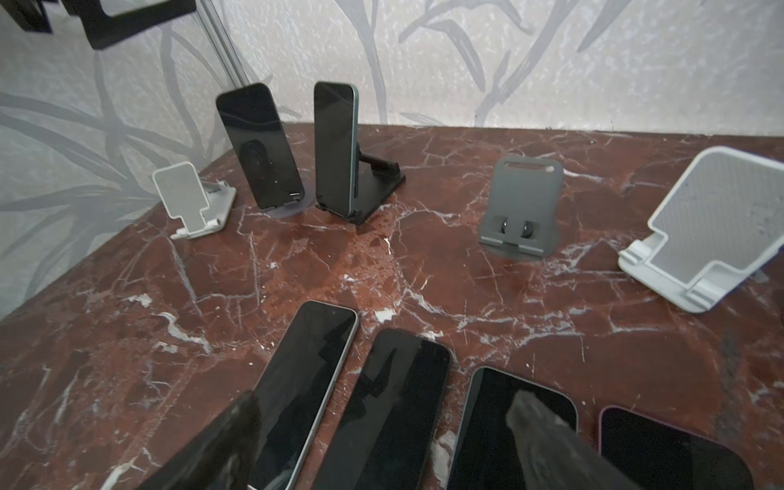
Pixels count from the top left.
- In image terms, is the teal-edged phone at <335, 148> left of the end effector? Return a boolean.
- True
- Is the gripper's aim off the black phone stand at <378, 187> by no more than 1 cm? Return a boolean.
- False
- What is the up/down distance the TCP must travel in the tool frame to align with the teal-edged phone at <335, 148>? No need to be exact. Answer in a sentence.
- Go 4 cm up.
